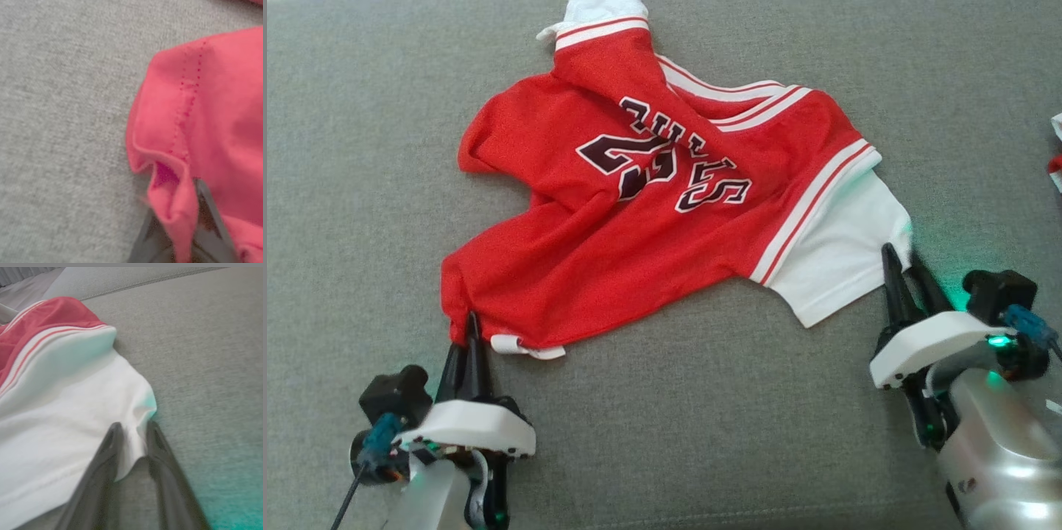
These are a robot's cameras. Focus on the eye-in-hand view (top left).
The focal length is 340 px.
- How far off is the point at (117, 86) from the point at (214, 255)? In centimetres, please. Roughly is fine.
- About 7 centimetres, straight-line.
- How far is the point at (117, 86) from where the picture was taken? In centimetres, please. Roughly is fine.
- Close to 12 centimetres.
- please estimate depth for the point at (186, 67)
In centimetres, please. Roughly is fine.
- 12 centimetres or so.
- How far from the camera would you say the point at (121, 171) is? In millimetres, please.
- I'd say 98 millimetres.
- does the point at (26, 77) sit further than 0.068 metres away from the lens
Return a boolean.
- true
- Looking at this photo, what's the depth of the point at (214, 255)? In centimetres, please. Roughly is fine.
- Close to 7 centimetres.
